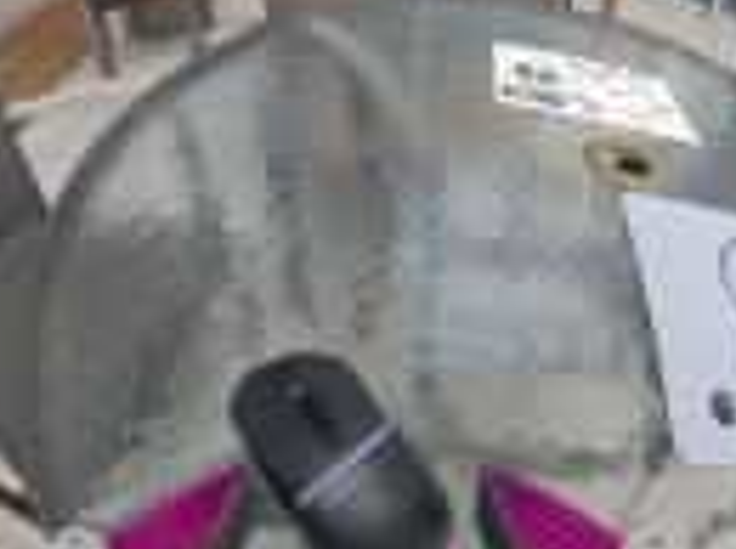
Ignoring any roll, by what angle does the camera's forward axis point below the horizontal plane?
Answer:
49°
